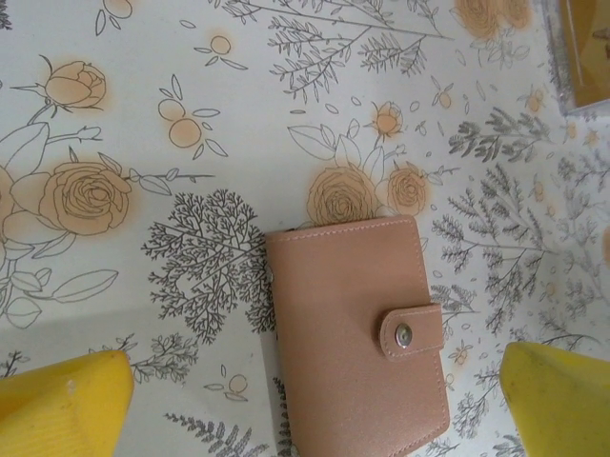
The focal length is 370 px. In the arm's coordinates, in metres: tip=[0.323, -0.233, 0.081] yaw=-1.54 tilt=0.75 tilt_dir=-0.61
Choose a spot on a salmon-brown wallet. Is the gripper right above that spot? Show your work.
Salmon-brown wallet: pixel (357, 333)
Going straight down, the gripper lands at: (236, 332)
Gap right in the image ~ 0.045 m
Gap up in the image ~ -0.002 m
Image right, in the arm's axes = (cos(yaw), sin(yaw)) = (cos(-1.54), sin(-1.54)) = (0.031, -1.000)
Image up, in the arm's axes = (-sin(yaw), cos(yaw)) = (1.000, 0.031)
Move = gap right * image right + gap up * image up = 0.045 * (0.031, -1.000) + (-0.002) * (1.000, 0.031) = (-0.001, -0.045) m
Target = tip + move = (0.323, -0.233) + (-0.001, -0.045) = (0.322, -0.278) m
Distance to move = sqrt((-0.001)**2 + (-0.045)**2) = 0.045 m
Lined up (within 0.02 m)? 0.045 >= 0.02, so no
